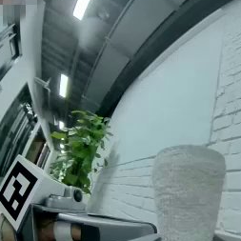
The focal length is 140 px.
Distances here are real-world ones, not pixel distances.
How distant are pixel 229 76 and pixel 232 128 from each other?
325 millimetres

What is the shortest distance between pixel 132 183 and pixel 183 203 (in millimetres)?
953

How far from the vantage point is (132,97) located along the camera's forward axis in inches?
95.34

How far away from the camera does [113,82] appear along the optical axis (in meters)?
3.556

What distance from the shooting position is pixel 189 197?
62mm

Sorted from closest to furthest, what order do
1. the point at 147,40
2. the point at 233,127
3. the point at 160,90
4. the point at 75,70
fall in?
the point at 233,127, the point at 160,90, the point at 147,40, the point at 75,70

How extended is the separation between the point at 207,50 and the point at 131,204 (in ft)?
4.039

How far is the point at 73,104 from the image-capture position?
17.403 feet

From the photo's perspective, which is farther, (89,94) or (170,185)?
(89,94)

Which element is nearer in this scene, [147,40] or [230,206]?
[230,206]

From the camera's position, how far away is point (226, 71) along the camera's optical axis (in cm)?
62.4

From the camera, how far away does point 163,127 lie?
3.013 ft

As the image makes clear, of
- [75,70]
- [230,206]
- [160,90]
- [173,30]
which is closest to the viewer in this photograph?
[230,206]

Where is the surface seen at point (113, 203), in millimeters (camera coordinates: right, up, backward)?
(-100, -647, -1099)

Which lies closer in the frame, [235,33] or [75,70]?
[235,33]

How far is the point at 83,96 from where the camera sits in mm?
4474

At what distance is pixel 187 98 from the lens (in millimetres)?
833

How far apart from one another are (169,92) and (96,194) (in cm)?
145.6

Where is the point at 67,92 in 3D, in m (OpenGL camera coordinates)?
(-1.581, 0.853, -4.716)

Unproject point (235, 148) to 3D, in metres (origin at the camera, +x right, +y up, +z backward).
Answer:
(0.358, -0.075, -0.352)

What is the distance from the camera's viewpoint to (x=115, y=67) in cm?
317.6

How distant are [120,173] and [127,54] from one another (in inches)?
90.34

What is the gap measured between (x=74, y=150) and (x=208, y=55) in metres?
1.417
